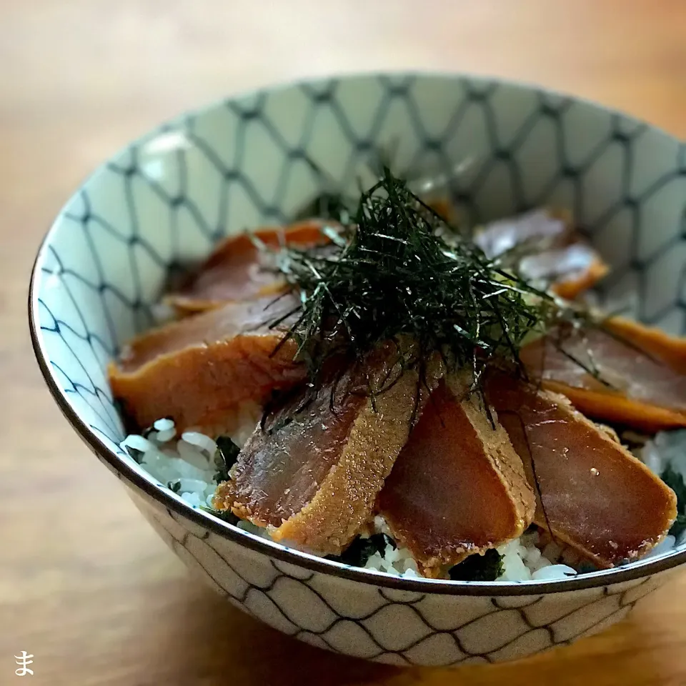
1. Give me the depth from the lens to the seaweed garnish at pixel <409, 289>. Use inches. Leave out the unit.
9.0
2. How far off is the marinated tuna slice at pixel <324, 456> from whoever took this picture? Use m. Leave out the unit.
0.217
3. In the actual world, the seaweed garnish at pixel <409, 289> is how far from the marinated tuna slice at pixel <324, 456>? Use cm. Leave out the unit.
3.6
